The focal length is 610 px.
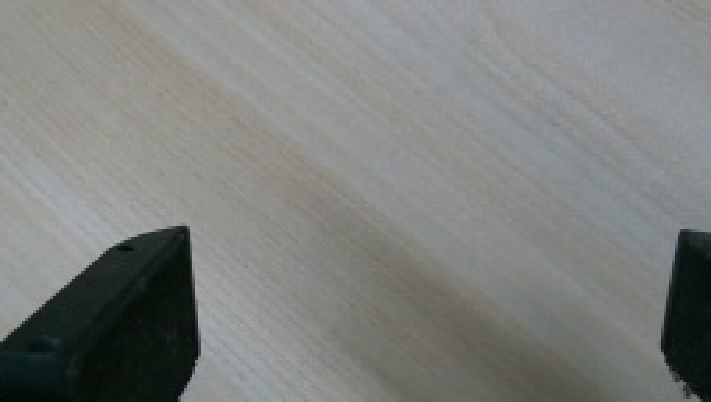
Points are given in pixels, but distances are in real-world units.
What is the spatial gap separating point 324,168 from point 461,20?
4.8cm

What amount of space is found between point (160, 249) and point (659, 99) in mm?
110

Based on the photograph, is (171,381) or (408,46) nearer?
(171,381)

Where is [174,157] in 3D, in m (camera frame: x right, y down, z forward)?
(-0.045, -0.011, 0.154)

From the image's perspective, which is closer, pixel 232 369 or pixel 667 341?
pixel 667 341

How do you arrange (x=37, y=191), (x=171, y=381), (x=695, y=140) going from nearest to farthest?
(x=171, y=381), (x=695, y=140), (x=37, y=191)

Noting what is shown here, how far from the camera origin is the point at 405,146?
0.142 metres

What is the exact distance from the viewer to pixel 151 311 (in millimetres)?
81

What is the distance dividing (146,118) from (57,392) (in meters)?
0.106

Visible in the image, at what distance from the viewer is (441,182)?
5.48 inches

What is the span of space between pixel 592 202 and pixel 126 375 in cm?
10.1

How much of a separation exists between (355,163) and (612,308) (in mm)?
66

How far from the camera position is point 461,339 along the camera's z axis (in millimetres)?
132

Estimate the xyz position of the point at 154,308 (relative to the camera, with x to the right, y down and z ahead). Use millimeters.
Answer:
(-27, 15, 82)

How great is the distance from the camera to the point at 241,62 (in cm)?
15.5

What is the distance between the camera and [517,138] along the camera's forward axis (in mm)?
138

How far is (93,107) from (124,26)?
0.91 inches

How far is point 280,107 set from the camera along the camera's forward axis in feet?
0.495

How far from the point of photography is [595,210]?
0.430 feet

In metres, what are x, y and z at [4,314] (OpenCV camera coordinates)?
(-0.089, 0.029, 0.155)

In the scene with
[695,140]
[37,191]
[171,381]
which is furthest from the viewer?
[37,191]

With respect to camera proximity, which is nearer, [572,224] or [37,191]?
[572,224]

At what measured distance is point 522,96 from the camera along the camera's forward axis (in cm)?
13.9
